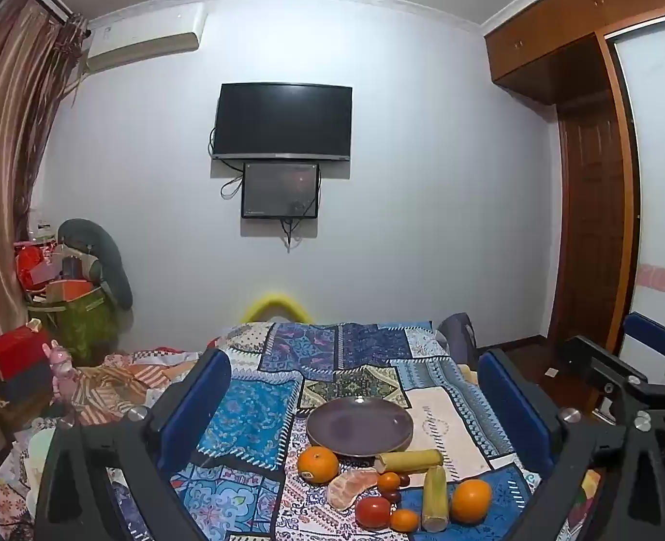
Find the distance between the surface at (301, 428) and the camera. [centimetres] approx. 48.2 centimetres
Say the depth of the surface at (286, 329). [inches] approx. 34.2 inches
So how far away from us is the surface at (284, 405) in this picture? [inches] approx. 21.4 inches
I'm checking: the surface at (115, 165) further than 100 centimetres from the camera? yes
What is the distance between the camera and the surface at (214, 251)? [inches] approx. 58.6 inches
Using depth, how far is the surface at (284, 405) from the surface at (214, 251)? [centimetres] approx. 114.1 centimetres
